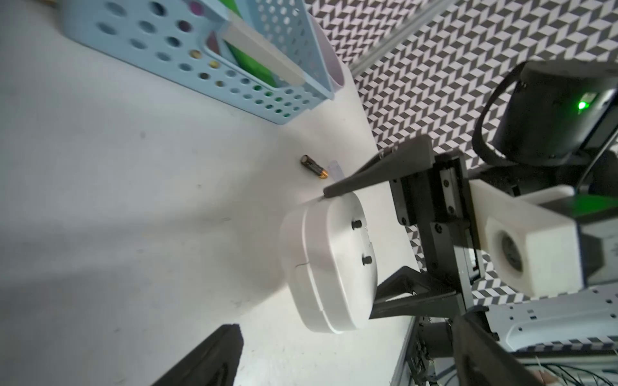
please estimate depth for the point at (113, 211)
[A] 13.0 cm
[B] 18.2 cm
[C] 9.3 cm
[A]
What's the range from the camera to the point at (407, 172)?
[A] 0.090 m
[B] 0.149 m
[B]
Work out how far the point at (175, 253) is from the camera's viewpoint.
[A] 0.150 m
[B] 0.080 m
[A]
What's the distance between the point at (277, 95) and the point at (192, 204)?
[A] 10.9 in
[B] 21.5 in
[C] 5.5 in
[C]
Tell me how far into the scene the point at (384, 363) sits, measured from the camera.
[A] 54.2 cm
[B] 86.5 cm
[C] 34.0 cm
[C]
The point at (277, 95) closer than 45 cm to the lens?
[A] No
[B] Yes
[B]
